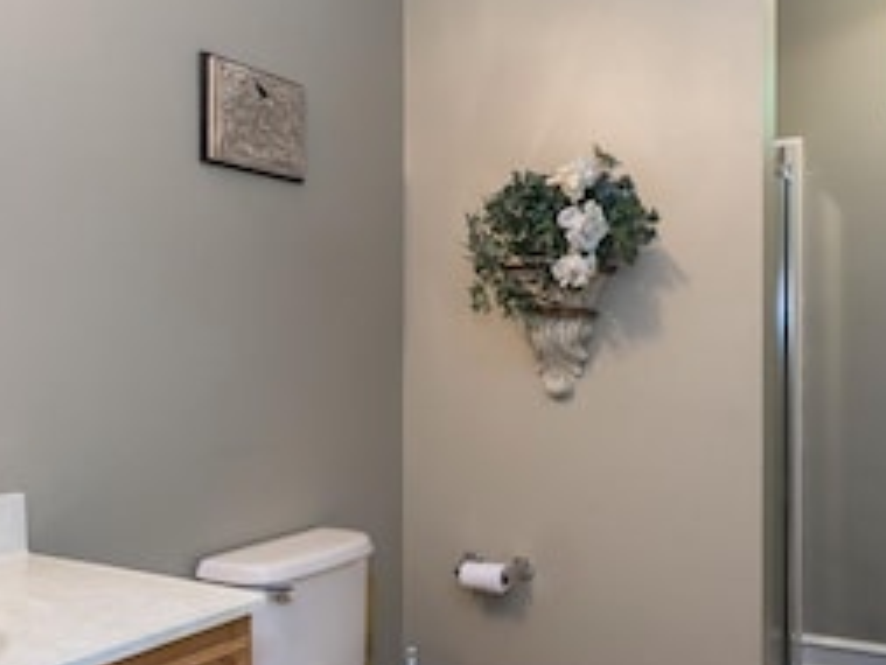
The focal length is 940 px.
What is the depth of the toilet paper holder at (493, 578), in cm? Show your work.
Edges: (453, 572), (533, 577)
True size ≈ 20.8 cm
Apparent size = √((533 - 453)² + (577 - 572)²) = 80 px
Depth = focal length × true size / apparent size = 940 × 20.8 / 80 = 244.4 cm
